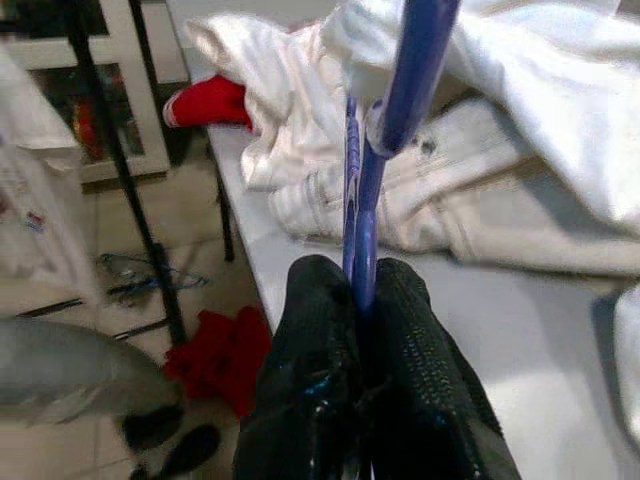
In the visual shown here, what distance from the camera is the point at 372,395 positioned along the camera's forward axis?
6.3cm

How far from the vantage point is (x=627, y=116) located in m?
0.191

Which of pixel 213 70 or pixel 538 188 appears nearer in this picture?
pixel 538 188

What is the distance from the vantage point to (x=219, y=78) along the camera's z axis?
377 millimetres

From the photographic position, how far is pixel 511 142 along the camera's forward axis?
23.7cm

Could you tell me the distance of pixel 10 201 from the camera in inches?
23.72

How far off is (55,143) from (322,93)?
1.476 ft

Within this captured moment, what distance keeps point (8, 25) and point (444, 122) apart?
44.94 inches

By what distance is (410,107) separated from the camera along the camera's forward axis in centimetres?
5.6

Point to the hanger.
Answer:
[415,60]

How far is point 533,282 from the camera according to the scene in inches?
11.14

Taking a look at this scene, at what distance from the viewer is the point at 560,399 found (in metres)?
0.230

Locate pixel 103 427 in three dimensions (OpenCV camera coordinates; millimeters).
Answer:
(-466, 407, 861)

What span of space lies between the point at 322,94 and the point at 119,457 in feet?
2.853

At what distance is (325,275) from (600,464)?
0.729 ft

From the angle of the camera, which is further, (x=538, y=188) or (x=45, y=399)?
(x=45, y=399)

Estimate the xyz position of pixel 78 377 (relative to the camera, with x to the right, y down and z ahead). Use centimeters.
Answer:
(-30.7, 17.7, 50.9)
